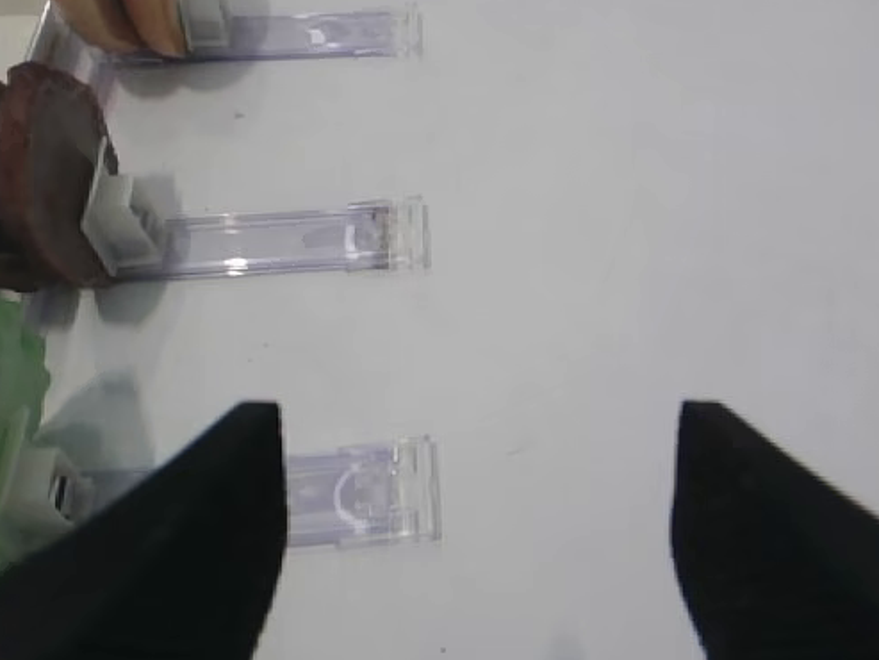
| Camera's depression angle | 57 degrees |
